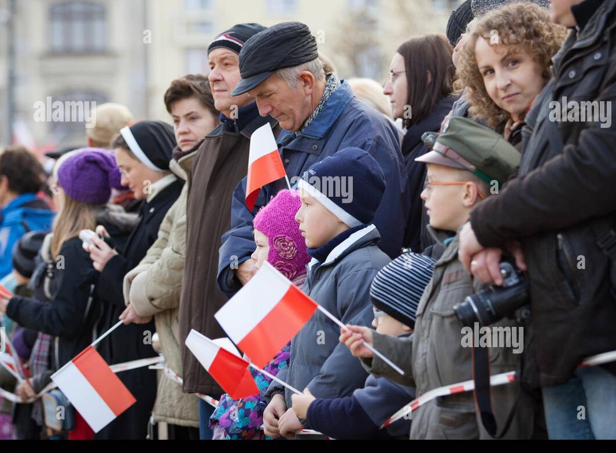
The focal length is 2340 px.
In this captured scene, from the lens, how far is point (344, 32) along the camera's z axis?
63.5 meters

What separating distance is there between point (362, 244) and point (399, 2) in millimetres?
39041

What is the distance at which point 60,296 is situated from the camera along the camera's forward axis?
13472mm

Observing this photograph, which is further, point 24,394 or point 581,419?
point 24,394

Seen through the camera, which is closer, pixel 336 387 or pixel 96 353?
pixel 336 387

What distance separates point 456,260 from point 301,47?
3105 mm

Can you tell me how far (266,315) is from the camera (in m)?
8.33

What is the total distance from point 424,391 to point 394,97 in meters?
3.89

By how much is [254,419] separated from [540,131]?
111 inches

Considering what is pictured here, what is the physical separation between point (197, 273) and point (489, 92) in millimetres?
3707

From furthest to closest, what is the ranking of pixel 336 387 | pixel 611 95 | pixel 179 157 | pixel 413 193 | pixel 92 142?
pixel 92 142
pixel 179 157
pixel 413 193
pixel 336 387
pixel 611 95

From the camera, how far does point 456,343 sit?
24.9 ft

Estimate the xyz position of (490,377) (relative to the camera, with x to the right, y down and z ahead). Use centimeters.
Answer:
(57, 47, 732)

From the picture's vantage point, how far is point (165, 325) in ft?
41.4

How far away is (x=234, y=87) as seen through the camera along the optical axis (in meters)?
11.4

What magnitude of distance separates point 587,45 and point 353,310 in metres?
2.00

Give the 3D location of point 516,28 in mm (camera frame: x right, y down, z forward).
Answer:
(721, -685, 8079)

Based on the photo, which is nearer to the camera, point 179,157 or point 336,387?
point 336,387

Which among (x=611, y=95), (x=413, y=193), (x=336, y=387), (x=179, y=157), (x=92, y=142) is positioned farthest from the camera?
(x=92, y=142)

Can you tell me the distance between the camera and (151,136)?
529 inches

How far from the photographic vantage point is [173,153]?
1317cm

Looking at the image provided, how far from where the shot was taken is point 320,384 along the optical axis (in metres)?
8.81

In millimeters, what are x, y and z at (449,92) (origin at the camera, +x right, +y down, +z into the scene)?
(695, -655, 11477)
